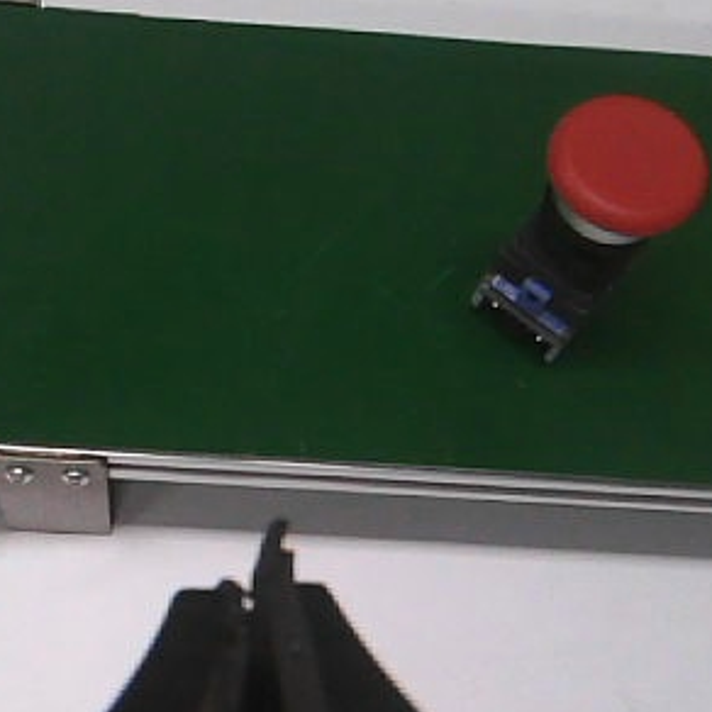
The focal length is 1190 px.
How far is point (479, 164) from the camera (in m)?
0.372
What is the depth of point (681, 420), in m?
0.342
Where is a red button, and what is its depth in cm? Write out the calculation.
Position in the image: (627, 164)
Endpoints: (549, 165), (705, 165)
Span in the image = 705 - 549 = 156 px
True span: about 3.7 cm
Depth = focal length * true span / span in the image = 1190 * 3.7 / 156 = 28.2 cm
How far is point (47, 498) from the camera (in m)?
0.355
